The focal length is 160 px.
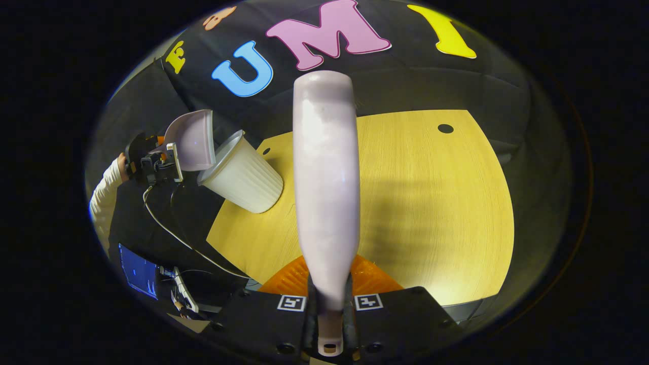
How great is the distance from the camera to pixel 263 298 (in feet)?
0.209

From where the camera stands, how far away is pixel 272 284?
8.7 cm

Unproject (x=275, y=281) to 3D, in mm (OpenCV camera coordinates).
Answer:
(-37, 73, 91)

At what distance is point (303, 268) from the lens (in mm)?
112

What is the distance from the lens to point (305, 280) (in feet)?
0.318

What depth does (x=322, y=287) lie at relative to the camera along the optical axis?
0.312 ft

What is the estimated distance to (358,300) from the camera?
0.065 m

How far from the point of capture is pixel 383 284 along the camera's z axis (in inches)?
3.35

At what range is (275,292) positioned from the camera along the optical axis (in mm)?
79

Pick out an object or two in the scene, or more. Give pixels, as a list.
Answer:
- wooden table (436,203)
- broom (326,177)

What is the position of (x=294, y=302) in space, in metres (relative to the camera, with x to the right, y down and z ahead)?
(-0.018, 0.071, 0.064)
